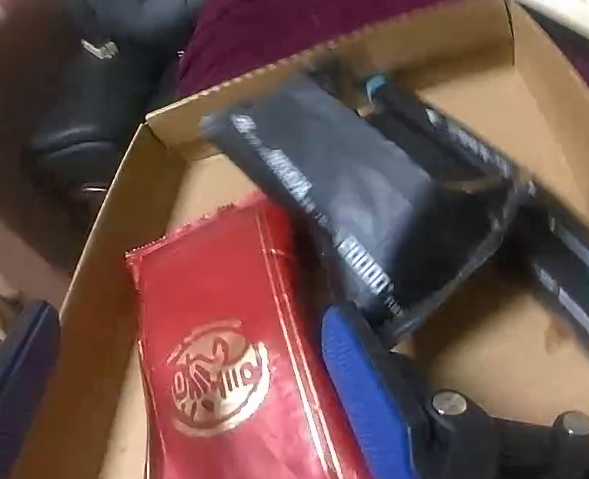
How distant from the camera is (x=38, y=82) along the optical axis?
1.21 m

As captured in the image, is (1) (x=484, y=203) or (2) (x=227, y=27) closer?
(1) (x=484, y=203)

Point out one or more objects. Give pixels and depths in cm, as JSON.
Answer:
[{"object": "red foil pouch", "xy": [245, 441], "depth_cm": 10.9}]

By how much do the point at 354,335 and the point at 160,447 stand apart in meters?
0.06

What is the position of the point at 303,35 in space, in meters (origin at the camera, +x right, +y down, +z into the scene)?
(0.011, -0.141, 0.310)

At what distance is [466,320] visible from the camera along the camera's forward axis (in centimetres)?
14.5

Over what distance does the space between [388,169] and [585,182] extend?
3.40 inches

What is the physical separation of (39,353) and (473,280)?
131mm

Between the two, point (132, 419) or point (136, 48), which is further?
point (136, 48)

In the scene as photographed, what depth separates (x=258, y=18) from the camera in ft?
1.17

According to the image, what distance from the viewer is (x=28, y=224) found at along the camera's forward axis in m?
1.11

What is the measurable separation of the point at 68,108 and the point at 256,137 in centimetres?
119.2

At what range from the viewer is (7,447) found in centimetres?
6.8

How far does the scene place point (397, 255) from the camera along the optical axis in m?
0.12

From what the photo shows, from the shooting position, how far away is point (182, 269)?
0.14 metres

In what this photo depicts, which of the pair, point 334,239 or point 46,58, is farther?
point 46,58

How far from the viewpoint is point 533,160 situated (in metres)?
0.17

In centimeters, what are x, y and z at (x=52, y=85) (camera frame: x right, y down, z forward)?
(-73.6, -47.3, 126.6)
